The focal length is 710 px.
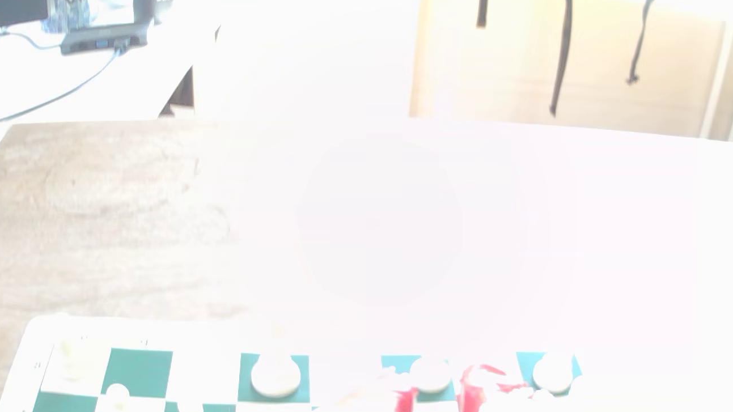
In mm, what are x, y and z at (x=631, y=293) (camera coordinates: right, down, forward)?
(147, 48, 365)

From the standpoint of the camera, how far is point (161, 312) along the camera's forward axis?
13.28 inches

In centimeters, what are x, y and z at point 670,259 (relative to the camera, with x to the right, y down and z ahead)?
(18.4, 3.1, 39.0)

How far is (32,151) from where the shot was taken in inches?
17.34

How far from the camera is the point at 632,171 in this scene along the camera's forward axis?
46.0 centimetres

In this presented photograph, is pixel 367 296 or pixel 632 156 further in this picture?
pixel 632 156

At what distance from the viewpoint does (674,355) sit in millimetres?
331

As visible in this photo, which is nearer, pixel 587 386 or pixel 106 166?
pixel 587 386

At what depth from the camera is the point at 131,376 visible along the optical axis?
30.2cm

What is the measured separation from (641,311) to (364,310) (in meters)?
0.151

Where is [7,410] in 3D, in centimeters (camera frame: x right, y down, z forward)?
(-17.3, 9.5, 27.8)

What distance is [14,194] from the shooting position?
0.402m

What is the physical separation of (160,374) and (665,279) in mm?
282

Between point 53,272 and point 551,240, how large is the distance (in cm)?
28.6

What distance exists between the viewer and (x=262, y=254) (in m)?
0.373

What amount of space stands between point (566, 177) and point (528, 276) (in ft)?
0.341

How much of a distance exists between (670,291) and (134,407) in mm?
295

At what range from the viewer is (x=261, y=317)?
33.9 cm

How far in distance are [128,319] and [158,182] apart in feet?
0.365

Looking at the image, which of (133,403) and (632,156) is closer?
(133,403)

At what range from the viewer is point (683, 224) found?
41.8cm
